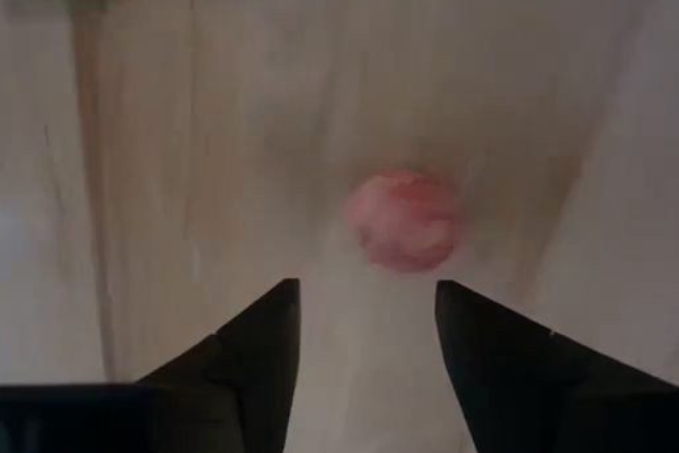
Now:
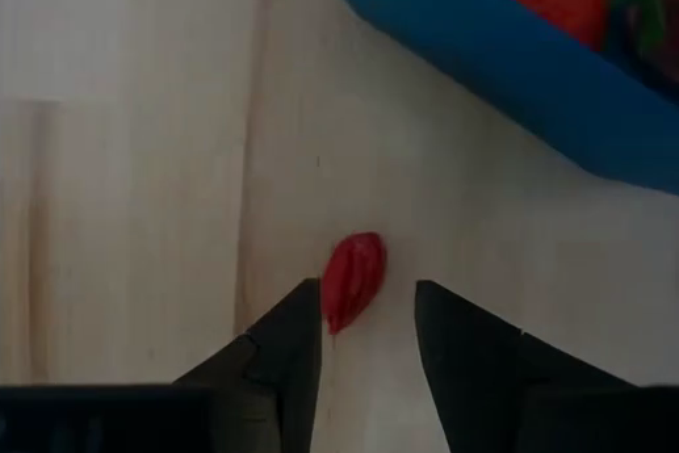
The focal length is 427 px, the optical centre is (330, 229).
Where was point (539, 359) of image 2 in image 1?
on the gripper
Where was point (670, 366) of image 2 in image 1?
[571, 35]
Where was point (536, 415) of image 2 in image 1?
on the gripper
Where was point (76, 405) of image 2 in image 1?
on the gripper
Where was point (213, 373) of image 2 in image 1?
on the gripper
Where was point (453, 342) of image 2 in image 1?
on the gripper
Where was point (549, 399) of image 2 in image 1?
on the gripper
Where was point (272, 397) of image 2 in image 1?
on the gripper
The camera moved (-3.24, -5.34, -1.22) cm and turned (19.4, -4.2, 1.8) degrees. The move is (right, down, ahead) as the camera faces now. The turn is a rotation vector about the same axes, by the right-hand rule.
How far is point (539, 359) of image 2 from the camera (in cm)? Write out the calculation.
In image 1: it moves with the camera, so can't triangulate
Depth ≈ 6.5 cm
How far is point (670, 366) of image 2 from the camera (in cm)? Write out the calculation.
In image 1: (571, 35)
Lens distortion: small
With the camera's turn undone = (571, 35) rotated by (-19.4, 4.2, -1.8) degrees = (586, 180)
Parallax in y = 180 - 366 = -186 px
Pixels from centre = 180 - 229 = -49 px
Depth = (focal length * move down - pixels from centre * move ahead) / parallax = (427 * (-5.34) - (-49) * (-1.22)) / (-186) = (-2280.18 - 59.78) / (-186) = -2339.96 / (-186) = 12.6 cm
